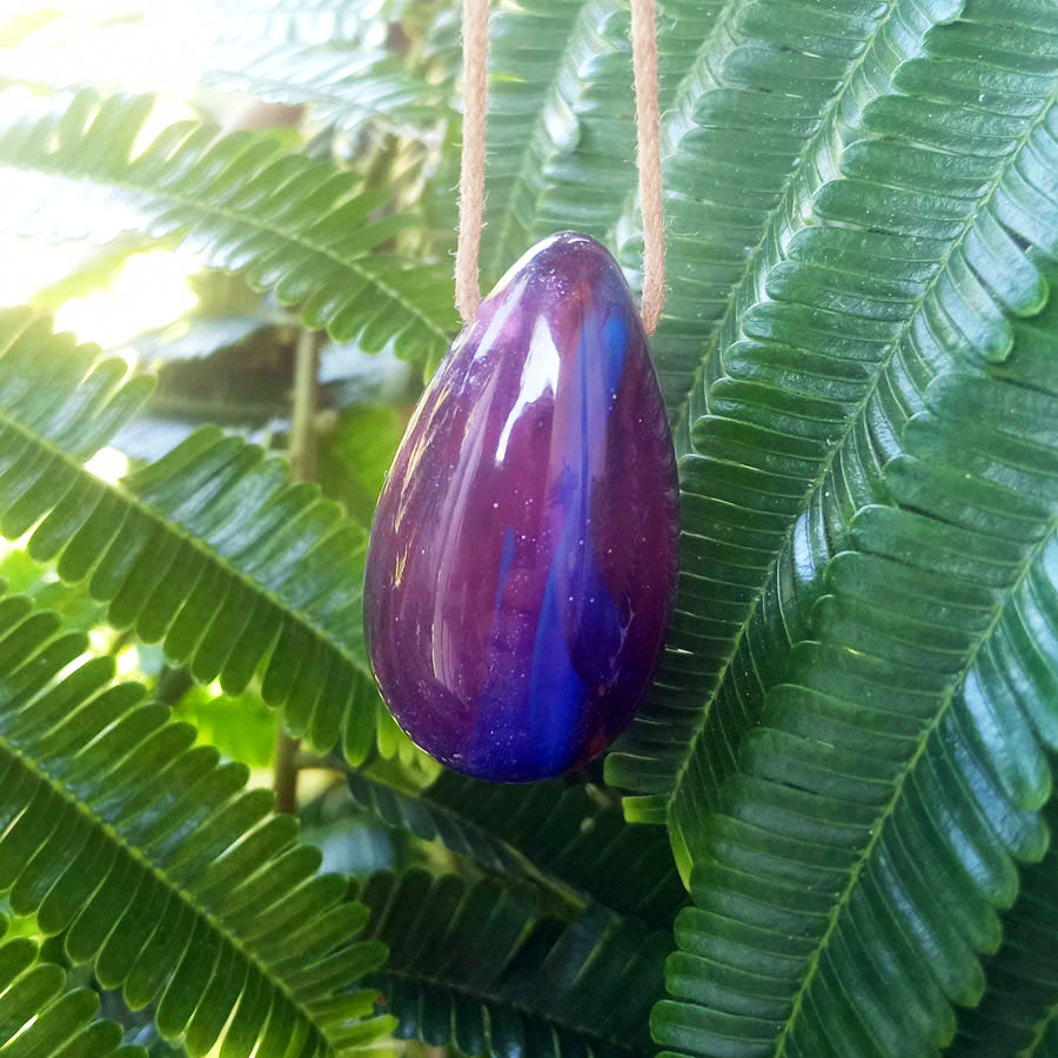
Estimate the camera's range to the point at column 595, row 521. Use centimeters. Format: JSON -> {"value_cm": 12.6}
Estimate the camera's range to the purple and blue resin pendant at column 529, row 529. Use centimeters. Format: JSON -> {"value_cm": 12.5}
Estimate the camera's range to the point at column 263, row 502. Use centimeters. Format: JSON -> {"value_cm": 16.1}
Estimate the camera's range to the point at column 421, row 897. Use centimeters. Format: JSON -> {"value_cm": 16.6}
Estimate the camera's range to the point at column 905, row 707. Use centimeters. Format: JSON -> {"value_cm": 12.4}
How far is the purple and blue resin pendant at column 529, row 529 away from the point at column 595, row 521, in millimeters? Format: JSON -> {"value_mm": 5}
